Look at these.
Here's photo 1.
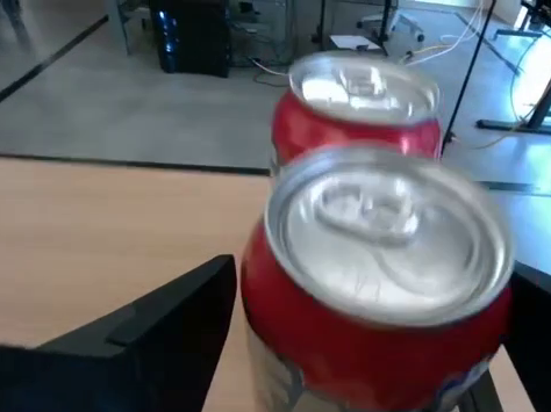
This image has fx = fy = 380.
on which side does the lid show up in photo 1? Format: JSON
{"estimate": "right"}
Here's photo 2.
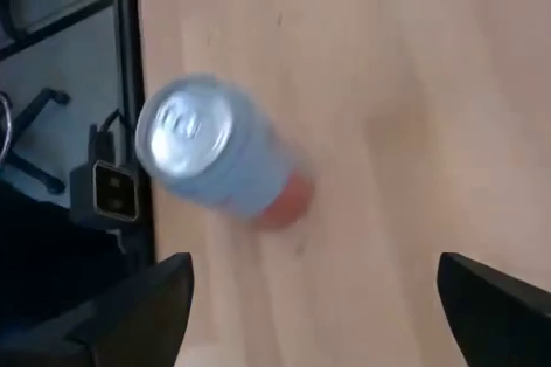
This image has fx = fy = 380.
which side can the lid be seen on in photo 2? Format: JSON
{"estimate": "left"}
